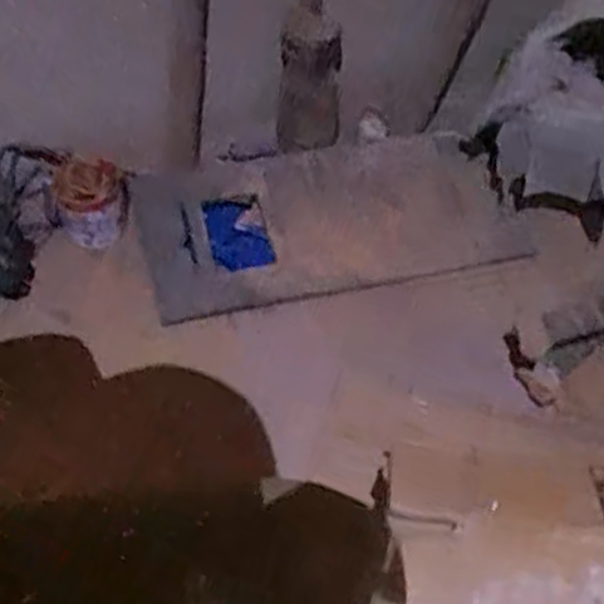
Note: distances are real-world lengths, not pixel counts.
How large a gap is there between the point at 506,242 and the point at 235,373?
477 millimetres

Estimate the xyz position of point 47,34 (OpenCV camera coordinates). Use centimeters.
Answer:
(-40.2, -42.1, 135.5)

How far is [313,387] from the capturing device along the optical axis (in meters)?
1.30

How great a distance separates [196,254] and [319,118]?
31.6 cm

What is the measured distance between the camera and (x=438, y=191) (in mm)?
1405

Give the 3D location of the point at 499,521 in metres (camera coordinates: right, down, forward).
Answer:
(0.155, 0.173, 0.675)

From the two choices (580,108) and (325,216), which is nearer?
(580,108)

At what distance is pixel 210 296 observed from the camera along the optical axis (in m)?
1.32

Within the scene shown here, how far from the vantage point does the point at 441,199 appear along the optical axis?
55.39 inches

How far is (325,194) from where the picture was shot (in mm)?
1407

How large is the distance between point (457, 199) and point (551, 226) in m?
0.15

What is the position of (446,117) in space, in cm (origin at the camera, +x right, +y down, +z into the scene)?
(24.0, -30.7, 145.4)

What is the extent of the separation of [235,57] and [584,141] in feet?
1.89

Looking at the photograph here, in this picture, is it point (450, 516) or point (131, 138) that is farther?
point (131, 138)

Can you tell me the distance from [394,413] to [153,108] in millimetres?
624

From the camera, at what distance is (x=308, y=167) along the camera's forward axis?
1426 millimetres

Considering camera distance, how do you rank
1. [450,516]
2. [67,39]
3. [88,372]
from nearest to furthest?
1. [450,516]
2. [88,372]
3. [67,39]

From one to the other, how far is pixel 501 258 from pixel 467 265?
2.15 inches

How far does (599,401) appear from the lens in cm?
120.2

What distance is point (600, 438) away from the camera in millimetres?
1175

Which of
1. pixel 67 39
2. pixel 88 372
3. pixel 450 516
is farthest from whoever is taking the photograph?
pixel 67 39

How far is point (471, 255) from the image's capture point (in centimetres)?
136.5

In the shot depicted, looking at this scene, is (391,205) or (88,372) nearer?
(88,372)
